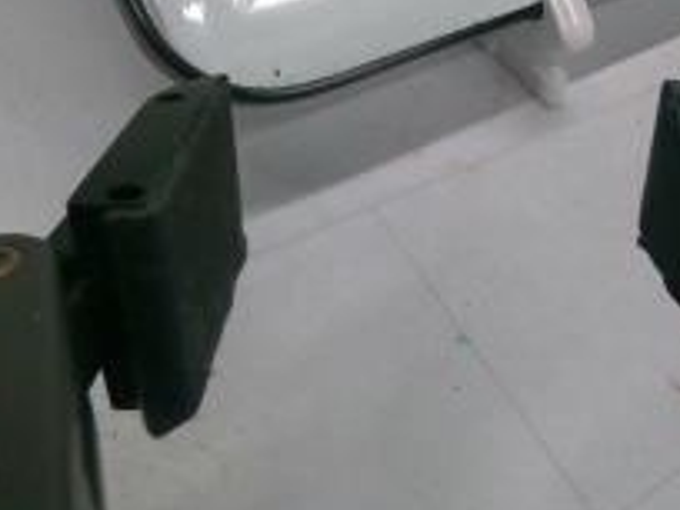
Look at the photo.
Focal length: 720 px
Q: distance between point (308, 175) and point (138, 255)? Measure in millimeters. -> 112 mm.
Q: distance between point (35, 305) and point (105, 235)? Measure in millimeters. -> 11 mm.
Q: distance between point (655, 18) and point (541, 395)? Measure in millimeters. -> 158 mm.
